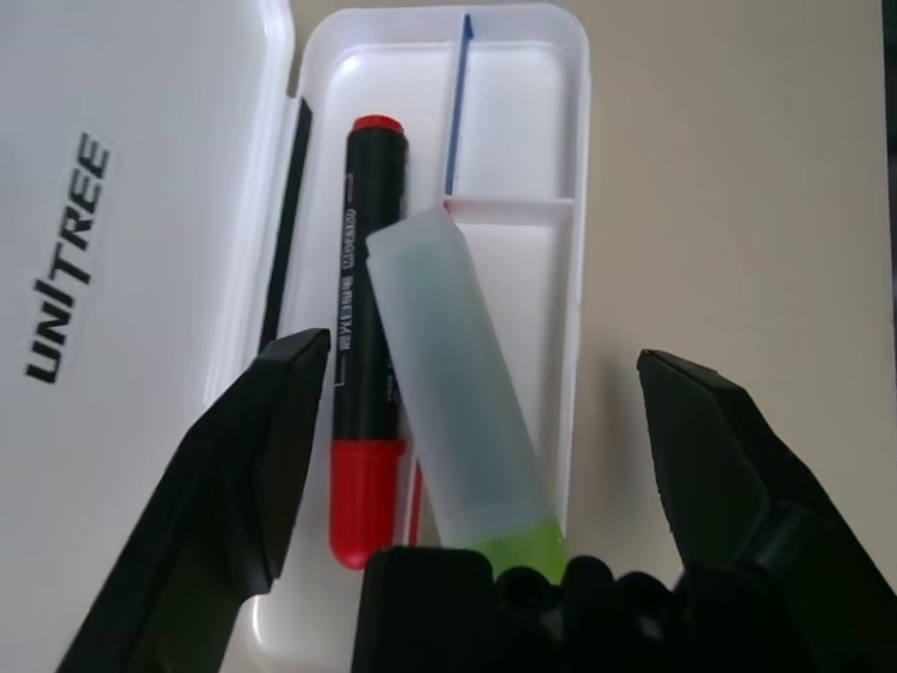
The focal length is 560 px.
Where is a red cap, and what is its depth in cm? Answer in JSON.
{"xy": [362, 463], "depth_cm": 13.7}
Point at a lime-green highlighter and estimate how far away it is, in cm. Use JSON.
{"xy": [471, 440], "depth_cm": 12.9}
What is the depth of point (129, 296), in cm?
12.9
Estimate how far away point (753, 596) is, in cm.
6.1
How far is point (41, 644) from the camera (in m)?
0.11
